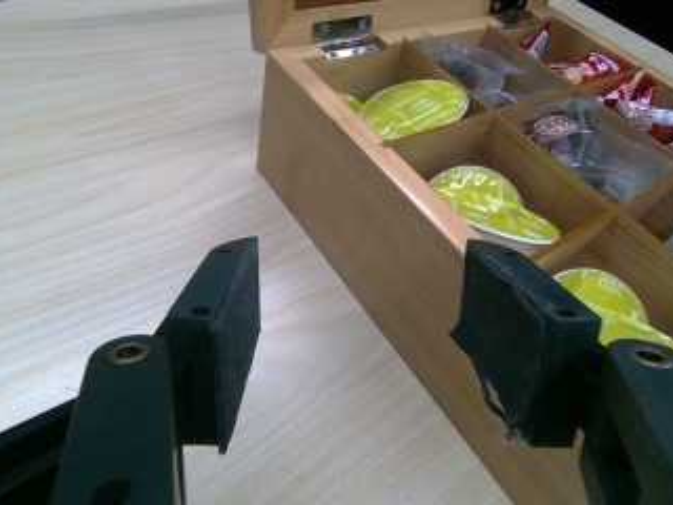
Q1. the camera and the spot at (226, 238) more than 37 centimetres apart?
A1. nope

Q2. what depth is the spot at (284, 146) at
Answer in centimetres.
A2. The camera is 23.4 centimetres from the spot at (284, 146).

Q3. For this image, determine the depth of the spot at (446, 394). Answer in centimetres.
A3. Roughly 19.1 centimetres.

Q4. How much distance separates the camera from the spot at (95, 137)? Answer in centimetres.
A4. Its depth is about 26.3 centimetres.

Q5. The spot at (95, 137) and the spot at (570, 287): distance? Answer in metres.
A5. About 0.261 metres.

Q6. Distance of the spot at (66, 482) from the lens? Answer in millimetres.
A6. About 46 millimetres from the camera.

